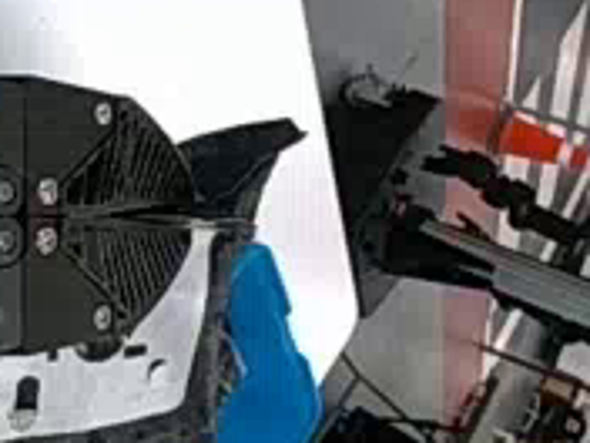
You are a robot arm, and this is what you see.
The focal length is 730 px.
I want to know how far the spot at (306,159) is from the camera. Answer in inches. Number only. 29.0
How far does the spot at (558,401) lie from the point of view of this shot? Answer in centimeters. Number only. 898.1
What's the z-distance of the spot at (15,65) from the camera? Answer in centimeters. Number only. 42.9
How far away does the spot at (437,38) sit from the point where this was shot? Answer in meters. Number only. 2.871
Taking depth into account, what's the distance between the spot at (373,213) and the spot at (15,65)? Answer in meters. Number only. 1.657
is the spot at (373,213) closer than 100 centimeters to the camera Nope
